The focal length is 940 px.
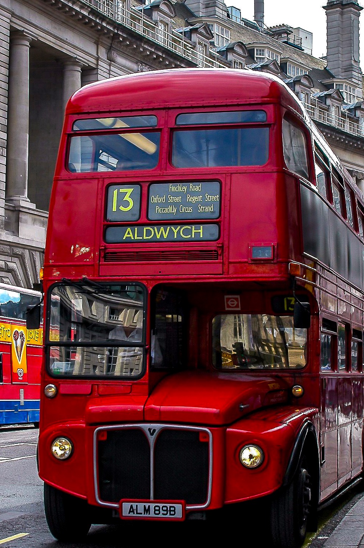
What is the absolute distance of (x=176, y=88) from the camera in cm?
850

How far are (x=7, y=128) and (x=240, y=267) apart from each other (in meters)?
34.9

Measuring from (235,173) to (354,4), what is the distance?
72.0 m

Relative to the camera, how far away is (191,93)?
8448 millimetres

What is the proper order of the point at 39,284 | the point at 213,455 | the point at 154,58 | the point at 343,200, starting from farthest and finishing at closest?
the point at 154,58 > the point at 39,284 > the point at 343,200 > the point at 213,455

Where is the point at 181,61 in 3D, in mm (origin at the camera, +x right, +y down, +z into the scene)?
(-11, -11688, 51611)

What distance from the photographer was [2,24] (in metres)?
39.7

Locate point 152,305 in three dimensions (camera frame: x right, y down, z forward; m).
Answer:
(-0.25, 0.27, 7.97)

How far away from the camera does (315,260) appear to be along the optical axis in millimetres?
8833

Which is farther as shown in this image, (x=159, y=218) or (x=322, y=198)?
(x=322, y=198)

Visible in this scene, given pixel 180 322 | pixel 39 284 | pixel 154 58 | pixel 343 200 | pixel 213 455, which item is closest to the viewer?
pixel 213 455

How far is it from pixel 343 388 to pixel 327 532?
223cm

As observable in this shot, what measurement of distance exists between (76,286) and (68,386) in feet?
2.77

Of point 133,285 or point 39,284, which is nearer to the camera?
point 133,285

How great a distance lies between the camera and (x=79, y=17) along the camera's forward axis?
44115 millimetres

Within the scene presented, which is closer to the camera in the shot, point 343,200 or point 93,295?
point 93,295

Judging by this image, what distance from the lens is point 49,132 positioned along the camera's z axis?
4661 centimetres

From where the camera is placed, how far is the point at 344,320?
429 inches

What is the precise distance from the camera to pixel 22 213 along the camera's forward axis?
40358 mm

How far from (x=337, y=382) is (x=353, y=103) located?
226 feet

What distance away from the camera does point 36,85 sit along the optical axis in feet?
156

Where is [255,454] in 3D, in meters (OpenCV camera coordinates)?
(0.57, 1.38, 7.25)

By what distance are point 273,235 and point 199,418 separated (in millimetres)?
1693
